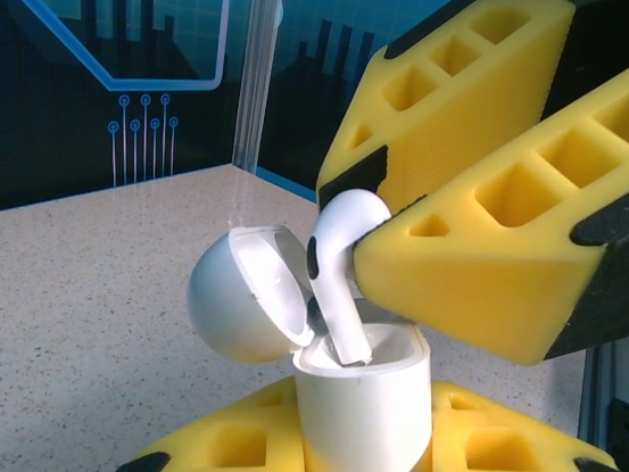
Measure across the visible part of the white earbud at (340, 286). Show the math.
Real size ≈ 2.8 cm
Endpoints: (333, 346), (354, 190)
Size in the image = √((354 − 333)² + (346 − 190)²) = 157 px
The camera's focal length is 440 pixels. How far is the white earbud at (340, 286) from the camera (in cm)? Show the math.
Distance from the camera = focal length × real size / size in the image = 440 × 2.8 / 157 = 7.8 cm
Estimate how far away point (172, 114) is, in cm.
74.6
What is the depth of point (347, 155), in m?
0.088
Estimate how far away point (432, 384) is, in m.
0.084
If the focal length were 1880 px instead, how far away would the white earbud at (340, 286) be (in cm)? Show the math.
Distance from the camera = focal length × real size / size in the image = 1880 × 2.8 / 157 = 33.5 cm
